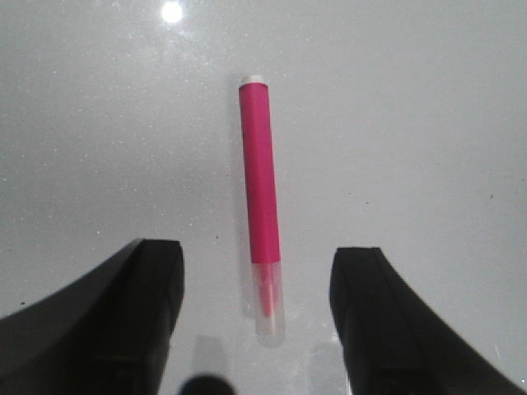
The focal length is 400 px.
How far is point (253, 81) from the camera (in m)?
0.211
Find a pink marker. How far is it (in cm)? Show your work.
Pixel: (258, 169)
Endpoints: (252, 75), (271, 334)
Size in the image = sqrt((271 - 252)^2 + (334 - 75)^2) = 260 px
Real size ≈ 13.6 cm
Distance = focal length * real size / size in the image = 400 * 13.6 / 260 = 20.9 cm
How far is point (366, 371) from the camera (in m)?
0.076
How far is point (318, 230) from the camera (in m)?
0.221
